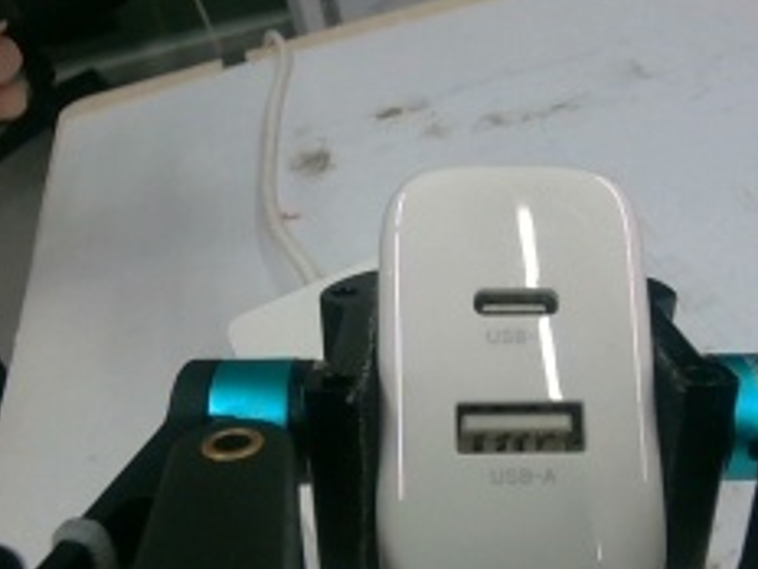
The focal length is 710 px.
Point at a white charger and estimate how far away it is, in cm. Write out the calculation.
Location: (517, 472)
Endpoints: (383, 400), (651, 400)
Size in the image = 651 - 383 = 268 px
Physical size ≈ 3.4 cm
Depth = focal length · physical size / size in the image = 710 · 3.4 / 268 = 9.0 cm
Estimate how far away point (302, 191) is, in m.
0.404
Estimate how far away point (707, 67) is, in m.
0.432
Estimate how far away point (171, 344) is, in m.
0.330
